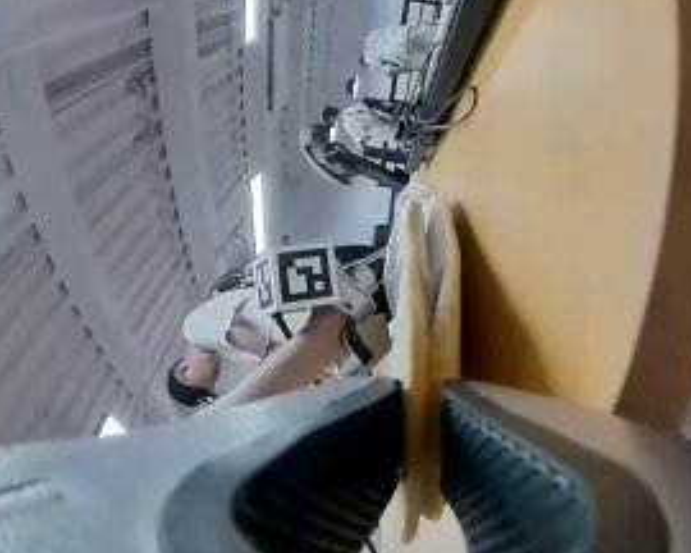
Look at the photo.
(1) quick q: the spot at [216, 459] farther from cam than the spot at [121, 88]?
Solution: no
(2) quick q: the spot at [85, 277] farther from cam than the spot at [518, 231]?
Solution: yes
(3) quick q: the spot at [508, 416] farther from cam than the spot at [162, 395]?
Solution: no
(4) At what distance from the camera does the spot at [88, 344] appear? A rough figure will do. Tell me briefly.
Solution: The depth is 3.1 m.
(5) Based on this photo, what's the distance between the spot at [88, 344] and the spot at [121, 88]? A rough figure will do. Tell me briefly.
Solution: Estimated: 2.1 m.
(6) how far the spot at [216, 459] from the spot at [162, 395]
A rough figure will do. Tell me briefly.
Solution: It's about 4.5 m.
